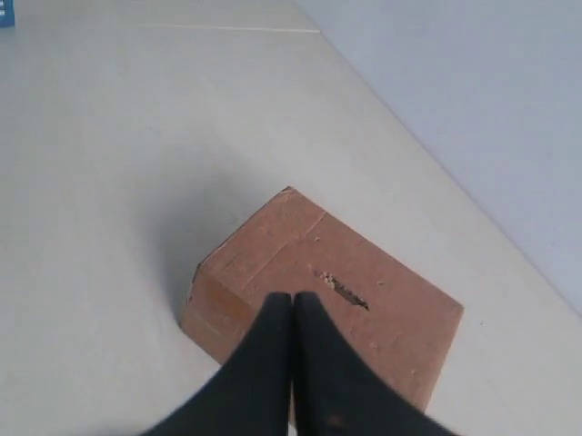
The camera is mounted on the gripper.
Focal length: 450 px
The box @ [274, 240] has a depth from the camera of 0.385 m.
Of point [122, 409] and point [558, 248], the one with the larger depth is point [558, 248].
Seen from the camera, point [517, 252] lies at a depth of 0.629 m.
